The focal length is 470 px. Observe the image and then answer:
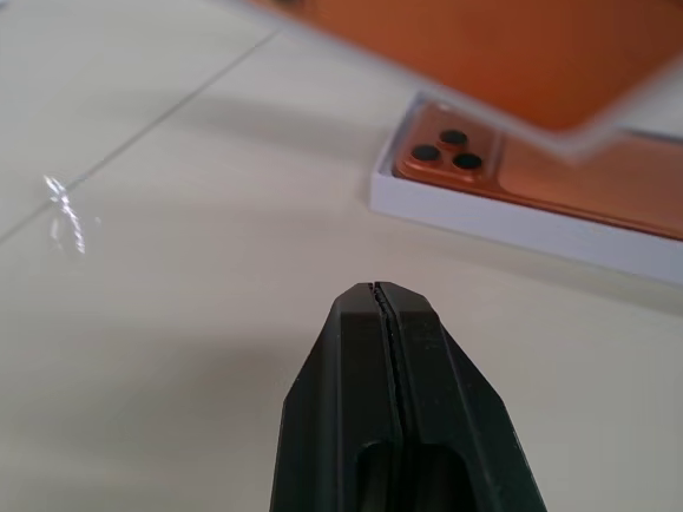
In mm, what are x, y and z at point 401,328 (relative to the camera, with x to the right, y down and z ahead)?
(9, 11, 72)

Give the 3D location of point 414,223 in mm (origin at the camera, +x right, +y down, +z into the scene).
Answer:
(31, -14, 197)

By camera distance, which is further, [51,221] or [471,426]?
[51,221]

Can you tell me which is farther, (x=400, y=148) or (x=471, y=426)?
(x=400, y=148)

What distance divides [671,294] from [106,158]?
25.5cm

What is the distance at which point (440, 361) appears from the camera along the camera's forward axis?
0.223 ft

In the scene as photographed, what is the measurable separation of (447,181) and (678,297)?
9.6cm

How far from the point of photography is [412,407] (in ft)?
0.202

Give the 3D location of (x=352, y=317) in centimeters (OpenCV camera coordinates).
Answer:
(0.2, 1.0, 7.4)

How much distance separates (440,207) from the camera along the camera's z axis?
188mm

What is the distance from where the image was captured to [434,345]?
0.070 m

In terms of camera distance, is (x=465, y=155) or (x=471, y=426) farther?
(x=465, y=155)

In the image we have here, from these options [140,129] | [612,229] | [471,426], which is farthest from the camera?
[140,129]

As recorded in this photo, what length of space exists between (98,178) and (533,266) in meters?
0.198

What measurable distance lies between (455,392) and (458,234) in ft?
0.445

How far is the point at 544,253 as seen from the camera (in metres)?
0.186

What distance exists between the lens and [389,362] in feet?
0.223

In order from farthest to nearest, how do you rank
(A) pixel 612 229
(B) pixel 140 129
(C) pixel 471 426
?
(B) pixel 140 129
(A) pixel 612 229
(C) pixel 471 426

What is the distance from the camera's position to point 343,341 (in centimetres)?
7.0

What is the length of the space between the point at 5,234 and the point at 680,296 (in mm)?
272

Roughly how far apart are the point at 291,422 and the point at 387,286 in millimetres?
36

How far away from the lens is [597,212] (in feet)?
0.570

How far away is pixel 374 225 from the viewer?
0.196 m
